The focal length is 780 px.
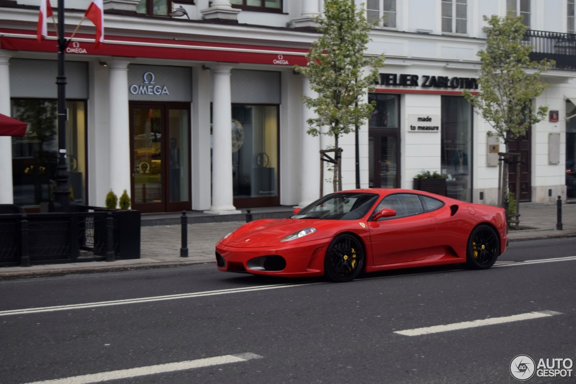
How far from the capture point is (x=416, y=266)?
11.2 meters

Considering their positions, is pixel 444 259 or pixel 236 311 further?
pixel 444 259

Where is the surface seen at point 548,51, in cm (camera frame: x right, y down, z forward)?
(935, -503, 2797)

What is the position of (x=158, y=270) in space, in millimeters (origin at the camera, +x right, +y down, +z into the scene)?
(-2132, 1286, 12812)

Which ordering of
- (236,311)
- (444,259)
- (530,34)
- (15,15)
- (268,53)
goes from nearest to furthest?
(236,311) < (444,259) < (15,15) < (268,53) < (530,34)

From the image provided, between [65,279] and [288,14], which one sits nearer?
[65,279]

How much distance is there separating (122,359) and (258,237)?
424 centimetres

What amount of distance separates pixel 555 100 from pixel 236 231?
21.1 m

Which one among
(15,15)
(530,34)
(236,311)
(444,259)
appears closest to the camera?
(236,311)

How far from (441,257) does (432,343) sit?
4607 mm

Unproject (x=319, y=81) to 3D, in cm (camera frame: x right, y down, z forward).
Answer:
(72, -251, 1767)

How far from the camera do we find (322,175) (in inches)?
739

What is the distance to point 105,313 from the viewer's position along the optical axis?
836 cm

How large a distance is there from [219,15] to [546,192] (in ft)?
48.5

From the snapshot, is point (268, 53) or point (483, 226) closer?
point (483, 226)

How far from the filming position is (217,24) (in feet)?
66.2

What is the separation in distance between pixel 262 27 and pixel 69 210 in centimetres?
904

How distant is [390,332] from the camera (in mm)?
7391

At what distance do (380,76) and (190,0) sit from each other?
257 inches

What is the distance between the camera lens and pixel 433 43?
25.5 metres

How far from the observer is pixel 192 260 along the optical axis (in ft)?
45.2

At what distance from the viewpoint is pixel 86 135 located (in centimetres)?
1998

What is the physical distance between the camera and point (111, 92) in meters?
19.2
